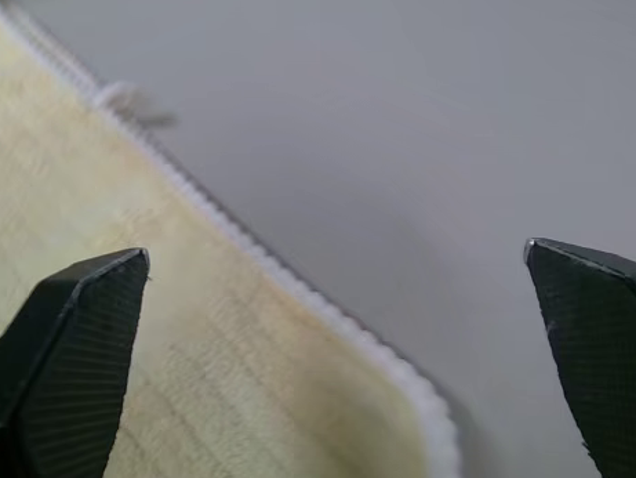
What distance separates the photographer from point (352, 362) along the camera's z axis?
171 mm

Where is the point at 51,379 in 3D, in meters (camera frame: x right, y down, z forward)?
(-0.032, 0.017, 0.063)

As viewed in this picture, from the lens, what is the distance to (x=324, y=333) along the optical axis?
0.585 ft

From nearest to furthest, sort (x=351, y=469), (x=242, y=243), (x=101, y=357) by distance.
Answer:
1. (x=101, y=357)
2. (x=351, y=469)
3. (x=242, y=243)

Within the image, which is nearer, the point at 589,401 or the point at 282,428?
the point at 589,401

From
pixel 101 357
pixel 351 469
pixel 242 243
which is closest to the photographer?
pixel 101 357

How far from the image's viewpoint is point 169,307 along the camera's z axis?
7.09 inches

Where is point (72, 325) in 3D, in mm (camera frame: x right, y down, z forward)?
(-31, 11, 68)

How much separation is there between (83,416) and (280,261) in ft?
0.432

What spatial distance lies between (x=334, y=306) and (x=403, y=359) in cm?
2.9

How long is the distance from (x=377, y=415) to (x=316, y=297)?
0.046 metres

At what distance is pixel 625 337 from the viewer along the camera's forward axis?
75 millimetres

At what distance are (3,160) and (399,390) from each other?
7.69 inches

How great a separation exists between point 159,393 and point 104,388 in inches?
3.49

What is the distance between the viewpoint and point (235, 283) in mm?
190

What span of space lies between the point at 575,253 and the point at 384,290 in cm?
10.2

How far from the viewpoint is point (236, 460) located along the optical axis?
0.150 m

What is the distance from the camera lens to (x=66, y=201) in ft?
0.706

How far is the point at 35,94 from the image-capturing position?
26.9 cm

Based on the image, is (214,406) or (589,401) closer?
(589,401)

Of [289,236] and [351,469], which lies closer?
[351,469]

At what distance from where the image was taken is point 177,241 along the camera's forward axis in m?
0.202

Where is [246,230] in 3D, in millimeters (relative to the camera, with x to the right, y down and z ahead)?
(-28, -4, 210)
